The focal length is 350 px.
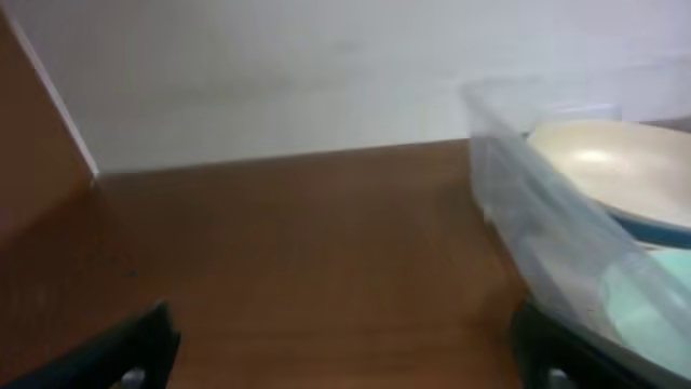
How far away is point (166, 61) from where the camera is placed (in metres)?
0.576

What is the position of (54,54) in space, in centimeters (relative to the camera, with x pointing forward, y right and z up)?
(58.3, -49.1, 23.7)

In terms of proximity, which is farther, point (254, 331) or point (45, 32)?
point (45, 32)

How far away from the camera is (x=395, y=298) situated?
322mm

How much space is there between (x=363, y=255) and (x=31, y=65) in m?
0.644

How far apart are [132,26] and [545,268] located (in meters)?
0.665

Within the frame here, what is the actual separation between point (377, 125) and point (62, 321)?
1.624ft

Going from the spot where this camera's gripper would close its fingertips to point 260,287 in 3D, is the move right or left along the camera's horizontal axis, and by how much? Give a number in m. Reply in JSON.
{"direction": "left", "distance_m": 0.087}

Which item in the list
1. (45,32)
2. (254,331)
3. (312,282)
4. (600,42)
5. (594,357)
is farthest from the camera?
(45,32)

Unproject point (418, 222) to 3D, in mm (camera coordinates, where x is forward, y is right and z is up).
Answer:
(419, 86, -32)

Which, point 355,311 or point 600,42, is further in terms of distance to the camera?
point 600,42

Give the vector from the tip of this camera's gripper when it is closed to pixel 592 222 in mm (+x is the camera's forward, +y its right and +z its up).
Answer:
(72, 119, 21)

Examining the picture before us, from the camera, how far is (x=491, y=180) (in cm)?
37.3

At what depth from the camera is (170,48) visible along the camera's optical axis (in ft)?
1.858

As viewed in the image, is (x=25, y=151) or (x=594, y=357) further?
(x=25, y=151)

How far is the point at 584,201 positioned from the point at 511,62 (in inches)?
17.54

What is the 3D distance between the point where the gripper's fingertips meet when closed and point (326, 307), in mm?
239

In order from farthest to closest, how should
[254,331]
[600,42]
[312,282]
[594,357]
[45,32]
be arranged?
[45,32]
[600,42]
[312,282]
[254,331]
[594,357]

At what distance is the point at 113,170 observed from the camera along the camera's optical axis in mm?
686

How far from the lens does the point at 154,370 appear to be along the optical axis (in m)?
0.085

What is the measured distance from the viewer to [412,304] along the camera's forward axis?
31.4 cm

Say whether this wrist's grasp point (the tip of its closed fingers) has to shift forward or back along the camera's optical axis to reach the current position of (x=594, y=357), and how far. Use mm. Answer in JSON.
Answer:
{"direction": "back", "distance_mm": 31}

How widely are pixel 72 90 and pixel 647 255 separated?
0.794m

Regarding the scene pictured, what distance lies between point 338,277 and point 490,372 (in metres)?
0.160

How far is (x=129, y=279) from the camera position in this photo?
39.4cm

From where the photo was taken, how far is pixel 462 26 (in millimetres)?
527

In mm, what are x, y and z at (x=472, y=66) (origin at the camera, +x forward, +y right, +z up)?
(553, 199, 205)
